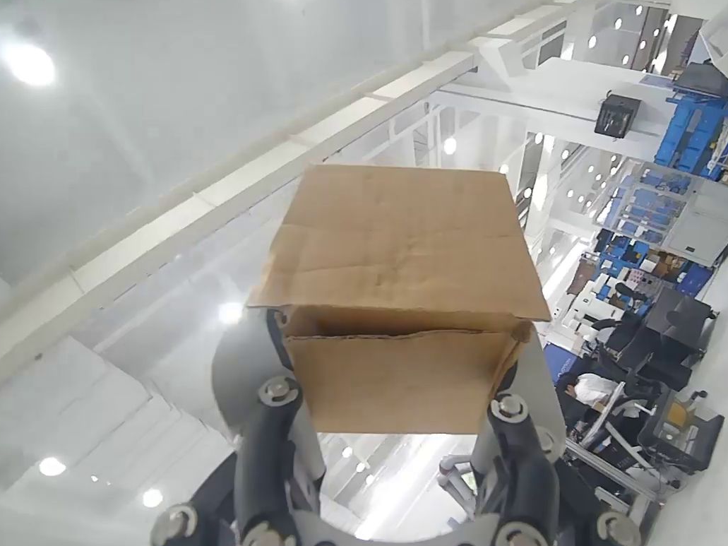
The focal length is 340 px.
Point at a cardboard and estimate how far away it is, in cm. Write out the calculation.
Location: (405, 279)
Edges: (251, 296), (546, 304)
Span in pixels = √((546 − 251)² + (304 − 296)²) = 295 px
Physical span ≈ 8.6 cm
Distance = focal length × physical span / span in pixels = 340 × 8.6 / 295 = 9.9 cm
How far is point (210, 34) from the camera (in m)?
4.049
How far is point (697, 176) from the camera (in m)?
4.827
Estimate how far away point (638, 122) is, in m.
5.594
